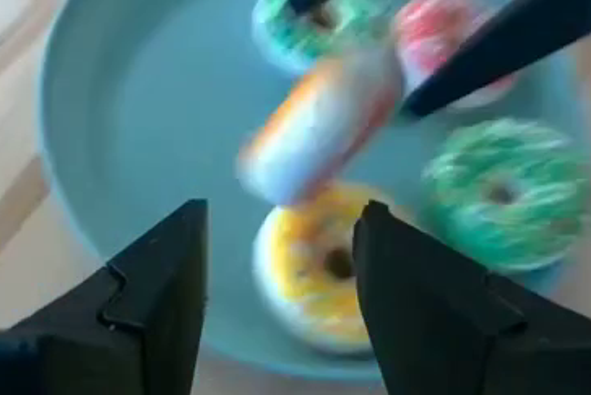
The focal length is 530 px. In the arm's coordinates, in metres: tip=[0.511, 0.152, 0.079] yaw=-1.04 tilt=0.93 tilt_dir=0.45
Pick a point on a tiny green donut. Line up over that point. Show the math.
Tiny green donut: pixel (507, 181)
Going straight down, the gripper lands at: (259, 296)
Offset right in the image ≈ 0.079 m
Offset up in the image ≈ 0.035 m
Image right, in the arm's axes = (cos(yaw), sin(yaw)) = (cos(-1.04), sin(-1.04)) = (0.506, -0.862)
Image up, in the arm's axes = (-sin(yaw), cos(yaw)) = (0.862, 0.506)
Move = offset right · image right + offset up · image up = 0.079 · (0.506, -0.862) + 0.035 · (0.862, 0.506) = (0.070, -0.050) m
New position = tip + move = (0.511, 0.152) + (0.070, -0.050) = (0.581, 0.102) m
Distance to move = √(0.070² + (-0.050)²) = 0.086 m
Lined up before moving (within 0.02 m)? 0.086 ≥ 0.02, so no
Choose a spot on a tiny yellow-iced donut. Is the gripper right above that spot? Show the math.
Tiny yellow-iced donut: pixel (306, 238)
Going straight down, the gripper lands at: (259, 296)
Offset right in the image ≈ 0.012 m
Offset up in the image ≈ 0.015 m
Image right, in the arm's axes = (cos(yaw), sin(yaw)) = (cos(-1.04), sin(-1.04)) = (0.506, -0.862)
Image up, in the arm's axes = (-sin(yaw), cos(yaw)) = (0.862, 0.506)
Move = offset right · image right + offset up · image up = 0.012 · (0.506, -0.862) + 0.015 · (0.862, 0.506) = (0.019, -0.003) m
New position = tip + move = (0.511, 0.152) + (0.019, -0.003) = (0.530, 0.149) m
Distance to move = √(0.019² + (-0.003)²) = 0.019 m
Lined up (within 0.02 m)? 0.019 < 0.02, so yes
